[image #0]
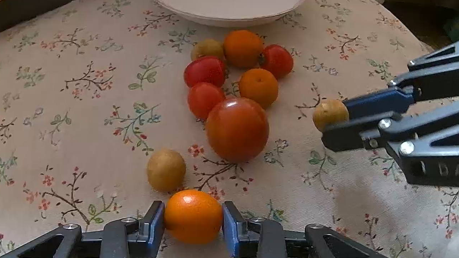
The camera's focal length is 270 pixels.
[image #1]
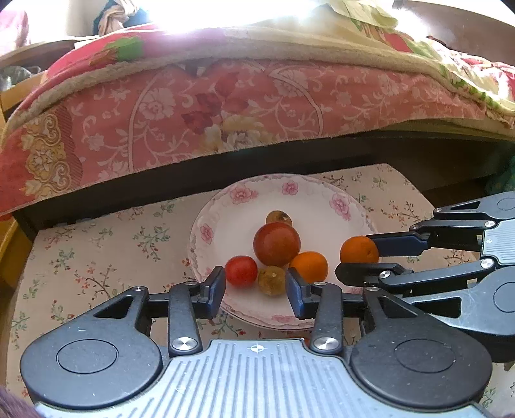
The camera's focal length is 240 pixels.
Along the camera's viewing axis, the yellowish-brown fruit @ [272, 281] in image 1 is 0.192 metres out.
